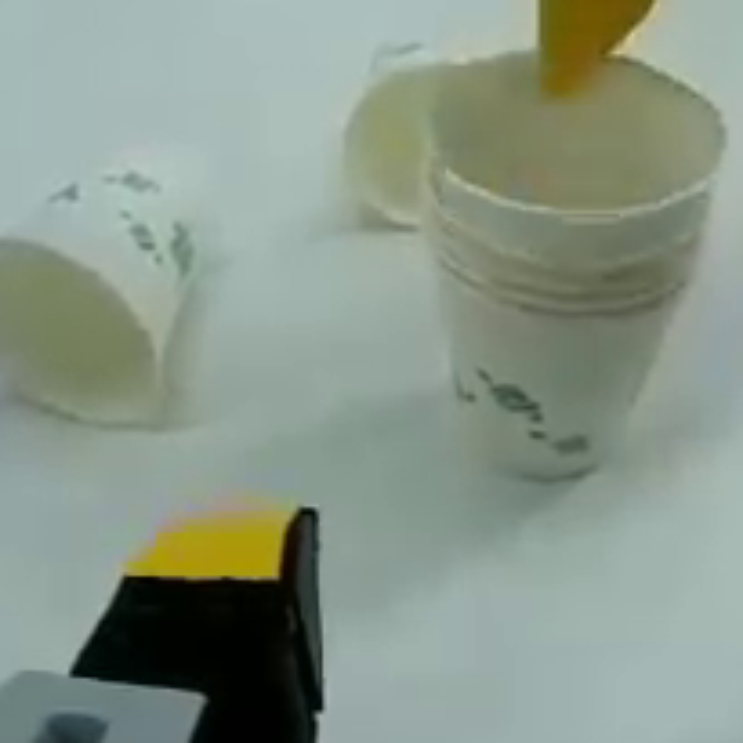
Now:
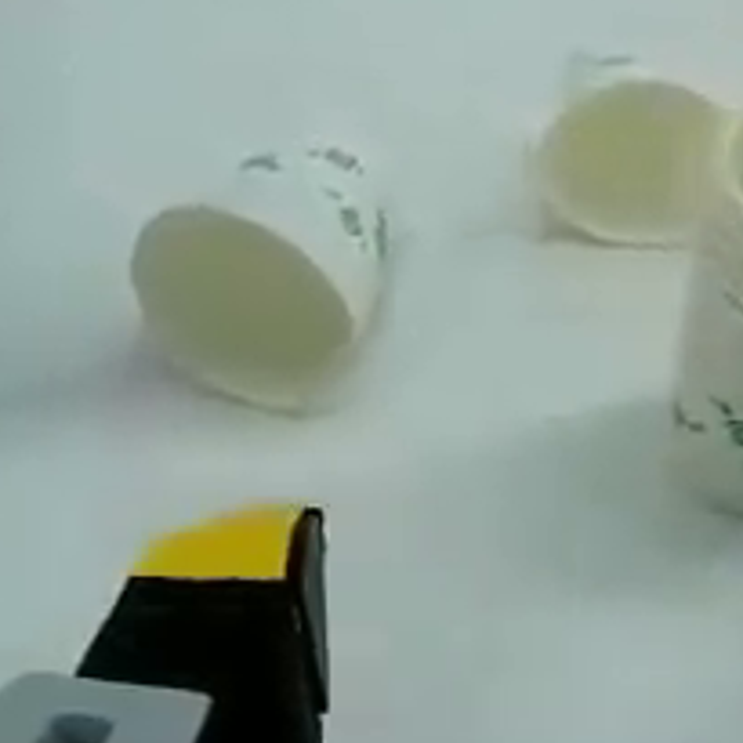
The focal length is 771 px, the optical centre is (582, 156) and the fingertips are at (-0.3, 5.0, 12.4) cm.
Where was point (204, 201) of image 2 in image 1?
[11, 235]
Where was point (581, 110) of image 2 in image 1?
[367, 101]
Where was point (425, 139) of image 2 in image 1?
[253, 151]
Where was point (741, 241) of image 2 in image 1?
[441, 207]
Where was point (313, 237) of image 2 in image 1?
[107, 258]
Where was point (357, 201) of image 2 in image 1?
[148, 218]
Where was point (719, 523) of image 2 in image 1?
[525, 490]
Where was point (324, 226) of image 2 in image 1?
[118, 246]
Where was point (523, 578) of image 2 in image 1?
[359, 563]
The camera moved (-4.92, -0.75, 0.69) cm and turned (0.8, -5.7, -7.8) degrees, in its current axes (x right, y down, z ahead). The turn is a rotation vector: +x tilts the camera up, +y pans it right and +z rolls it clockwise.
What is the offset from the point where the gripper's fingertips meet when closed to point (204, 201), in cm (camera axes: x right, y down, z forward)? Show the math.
In image 1: (11, 235)
Lens distortion: too large to triangulate
Depth by eye: about 18.9 cm
Right of the camera: about -10.1 cm
Down from the camera: about 1.2 cm
From the fingertips = (right, down, depth) - fingertips = (-10.1, 1.2, 18.9) - (-0.3, 5.0, 12.4) = (-9.8, -3.8, 6.5) cm
Between the fingers? no
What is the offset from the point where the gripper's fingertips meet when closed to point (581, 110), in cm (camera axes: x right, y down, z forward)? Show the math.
In image 1: (367, 101)
Lens distortion: small
With the camera's turn undone = (367, 101) rotated by (-0.8, 5.7, 7.8) degrees = (456, 90)
Disparity in x = 456 - 581 = -125 px
Pixels from centre = 456 - 582 = -126 px
Depth = (focal length * move right - pixels from centre * move ahead) / disparity = (771 * (-4.92) - (-126) * 0.69) / (-125) = (-3793.32 - (-86.94)) / (-125) = -3706.38 / (-125) = 29.7 cm
Right of the camera = (x - centre x) * depth / focal length = (581 - 582) * 29.7 / 771 = 0.0 cm
Down from the camera = (y - centre y) * depth / focal length = (110 - 156) * 29.7 / 771 = -1.8 cm
From the fingertips = (right, down, depth) - fingertips = (0.0, -1.8, 29.7) - (-0.3, 5.0, 12.4) = (0.3, -6.8, 17.3) cm
Between the fingers? no
